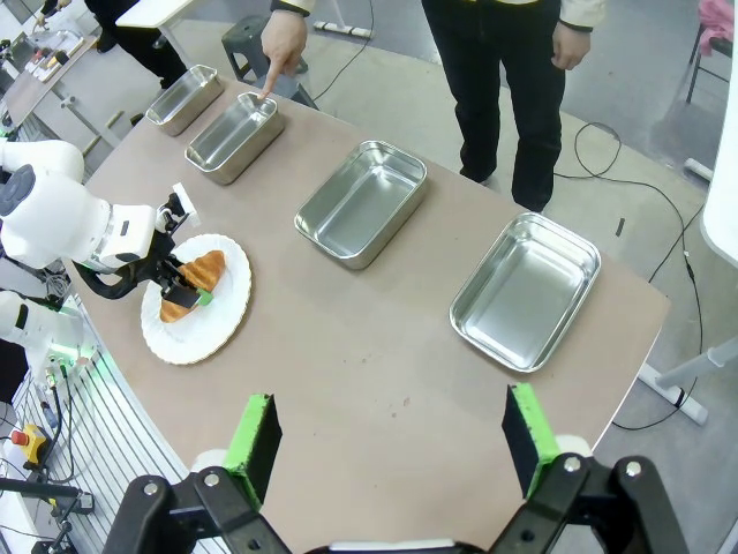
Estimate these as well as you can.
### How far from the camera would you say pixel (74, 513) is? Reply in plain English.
I'd say 68.6 centimetres.

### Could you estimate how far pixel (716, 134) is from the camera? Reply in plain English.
It's about 141.6 centimetres away.

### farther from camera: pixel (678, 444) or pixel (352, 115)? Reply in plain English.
Pixel (352, 115) is further away.

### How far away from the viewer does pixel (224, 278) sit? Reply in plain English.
Depth: 63.6 centimetres.

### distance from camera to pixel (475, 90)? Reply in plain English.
That's 111.4 centimetres.

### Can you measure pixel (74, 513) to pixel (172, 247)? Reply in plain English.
I get 72.1 centimetres.

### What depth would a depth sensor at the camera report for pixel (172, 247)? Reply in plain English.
Depth: 54.3 centimetres.

